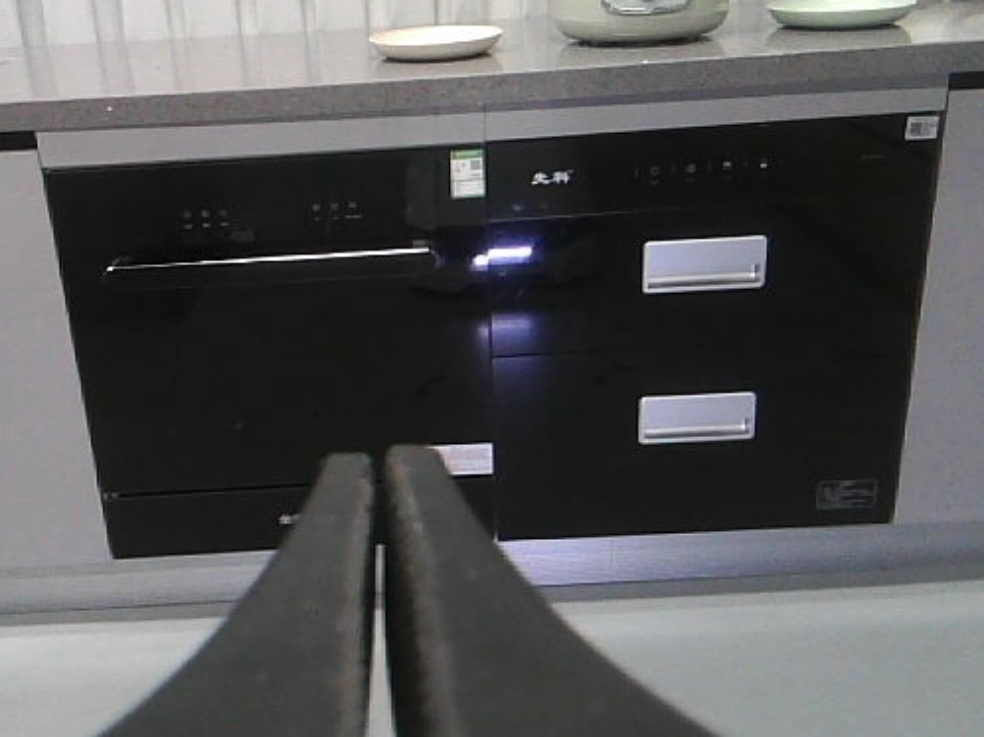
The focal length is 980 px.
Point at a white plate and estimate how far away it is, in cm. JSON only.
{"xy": [483, 36], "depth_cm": 136.5}
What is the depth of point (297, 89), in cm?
124.8
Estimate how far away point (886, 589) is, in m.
1.498
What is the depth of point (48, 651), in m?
1.485
